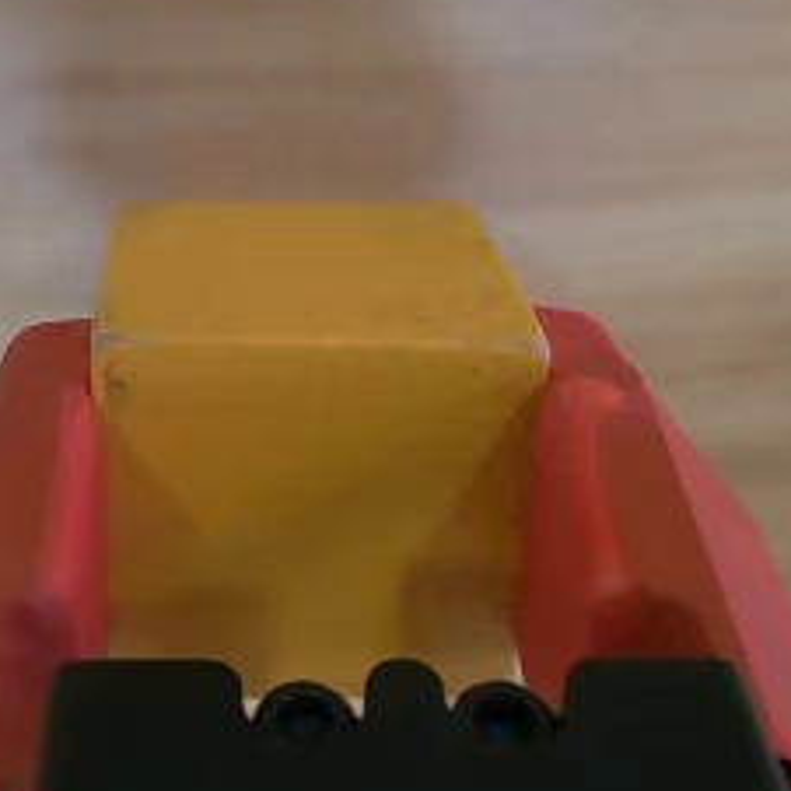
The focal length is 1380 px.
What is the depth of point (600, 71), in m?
0.170
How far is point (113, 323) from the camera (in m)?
0.126
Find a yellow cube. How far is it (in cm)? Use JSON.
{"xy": [313, 369], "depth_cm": 12.4}
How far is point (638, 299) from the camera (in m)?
0.185
